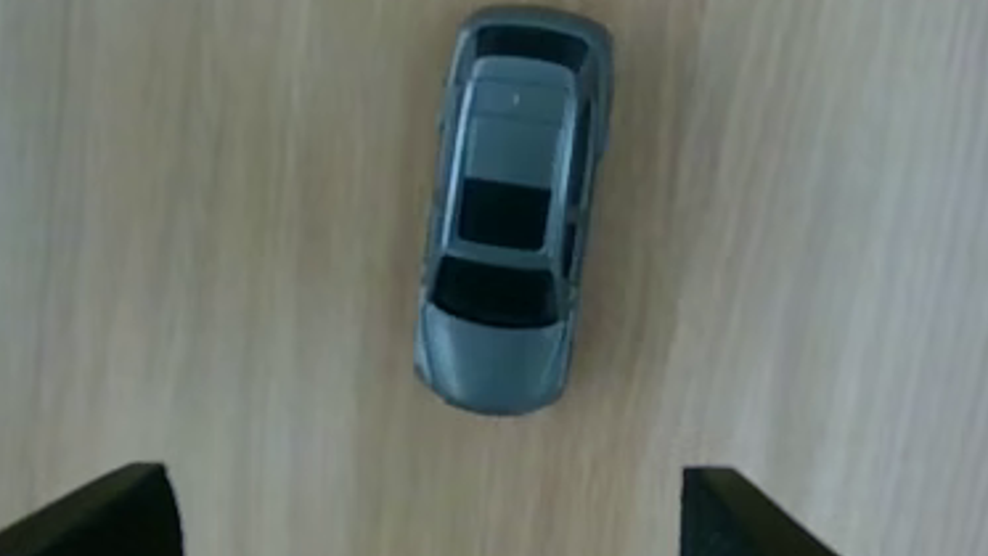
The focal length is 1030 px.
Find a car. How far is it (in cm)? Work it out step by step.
Location: (515, 210)
Edges: (493, 411), (536, 8)
Span in pixels = sqrt((536 - 493)^2 + (411 - 8)^2) = 405 px
True span: about 6.7 cm
Depth = focal length * true span / span in pixels = 1030 * 6.7 / 405 = 17.0 cm
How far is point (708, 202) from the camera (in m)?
0.180
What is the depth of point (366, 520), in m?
0.191
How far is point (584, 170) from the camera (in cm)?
16.3
